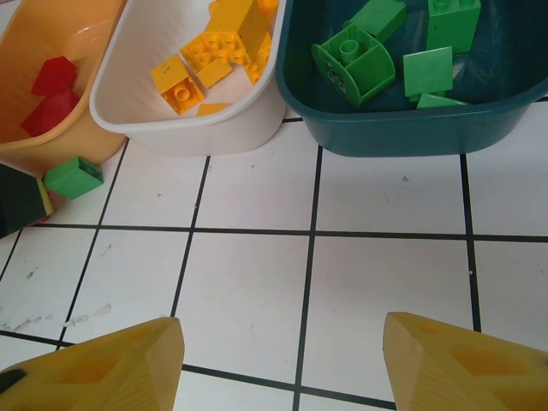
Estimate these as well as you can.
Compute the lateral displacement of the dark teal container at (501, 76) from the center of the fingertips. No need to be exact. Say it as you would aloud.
Right: sixteen centimetres
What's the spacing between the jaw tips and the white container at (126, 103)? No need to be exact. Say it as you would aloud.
Twenty-eight centimetres
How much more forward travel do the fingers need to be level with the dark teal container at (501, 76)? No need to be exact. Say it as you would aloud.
Nineteen centimetres
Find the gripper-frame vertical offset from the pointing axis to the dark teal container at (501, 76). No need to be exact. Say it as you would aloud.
Up: five centimetres
